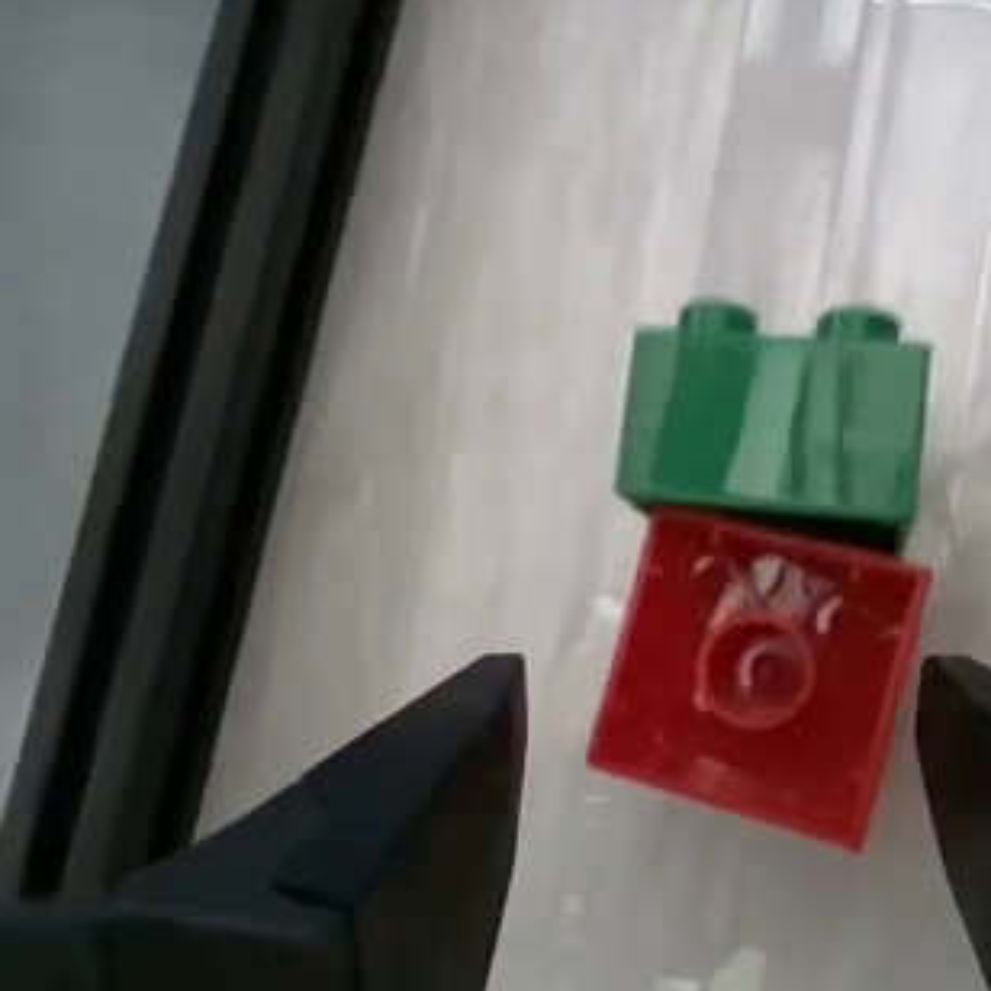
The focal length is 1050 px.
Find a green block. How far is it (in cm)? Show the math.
Location: (767, 419)
Edges: (629, 398), (923, 434)
Size in the image = sqrt((923 - 629)**2 + (434 - 398)**2) = 296 px
Actual size ~ 3.3 cm
Distance from the camera = focal length * actual size / size in the image = 1050 * 3.3 / 296 = 11.7 cm
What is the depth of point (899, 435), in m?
0.11
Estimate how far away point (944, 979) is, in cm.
13.5
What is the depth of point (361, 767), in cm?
7.9
